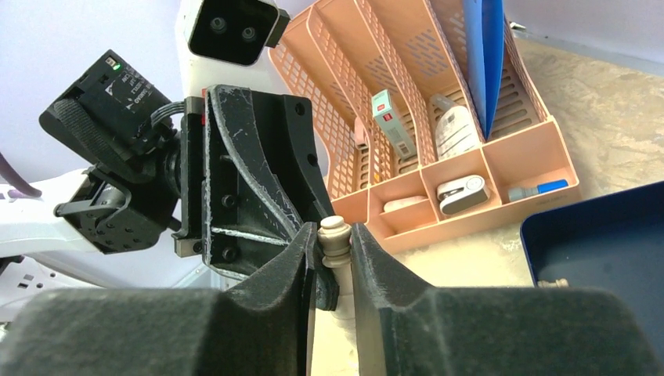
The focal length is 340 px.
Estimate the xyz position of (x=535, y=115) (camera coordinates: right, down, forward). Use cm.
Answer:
(29.0, -11.5, 49.5)

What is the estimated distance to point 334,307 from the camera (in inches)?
5.87

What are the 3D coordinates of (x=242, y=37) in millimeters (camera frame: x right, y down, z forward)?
(-54, -88, 191)

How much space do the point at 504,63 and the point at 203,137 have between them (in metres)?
0.553

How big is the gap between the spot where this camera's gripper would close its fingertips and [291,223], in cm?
2.3

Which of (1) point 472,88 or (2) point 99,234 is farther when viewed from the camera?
(1) point 472,88

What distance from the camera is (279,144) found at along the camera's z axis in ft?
0.644

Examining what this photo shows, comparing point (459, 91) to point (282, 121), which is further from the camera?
point (459, 91)

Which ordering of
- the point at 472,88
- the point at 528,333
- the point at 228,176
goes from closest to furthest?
the point at 528,333, the point at 228,176, the point at 472,88

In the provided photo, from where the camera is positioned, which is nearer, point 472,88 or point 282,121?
point 282,121

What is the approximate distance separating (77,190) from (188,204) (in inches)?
6.28

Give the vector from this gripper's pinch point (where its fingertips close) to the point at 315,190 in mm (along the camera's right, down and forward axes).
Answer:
(-10, -17, 35)

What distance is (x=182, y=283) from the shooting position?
2.691 feet

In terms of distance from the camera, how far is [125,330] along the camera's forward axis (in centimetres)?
3.1

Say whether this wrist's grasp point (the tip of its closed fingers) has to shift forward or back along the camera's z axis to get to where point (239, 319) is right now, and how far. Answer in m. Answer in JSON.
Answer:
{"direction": "back", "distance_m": 0.111}

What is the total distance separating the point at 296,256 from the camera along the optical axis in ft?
0.329

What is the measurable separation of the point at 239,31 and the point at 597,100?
0.496 m

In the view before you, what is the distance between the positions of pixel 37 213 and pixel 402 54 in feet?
1.785

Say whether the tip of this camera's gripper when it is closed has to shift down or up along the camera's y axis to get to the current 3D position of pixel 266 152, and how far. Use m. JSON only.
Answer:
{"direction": "up", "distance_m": 0.039}

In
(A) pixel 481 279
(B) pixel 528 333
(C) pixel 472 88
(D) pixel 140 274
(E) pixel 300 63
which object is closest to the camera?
(B) pixel 528 333

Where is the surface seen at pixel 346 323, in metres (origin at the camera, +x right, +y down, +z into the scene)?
(0.004, 0.059, 0.154)

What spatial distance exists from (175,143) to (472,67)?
0.425 metres

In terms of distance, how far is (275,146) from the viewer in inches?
7.77

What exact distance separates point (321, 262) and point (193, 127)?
104 mm

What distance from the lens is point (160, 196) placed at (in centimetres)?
26.4

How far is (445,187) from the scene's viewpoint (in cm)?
46.0

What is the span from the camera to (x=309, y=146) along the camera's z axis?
19.9 cm
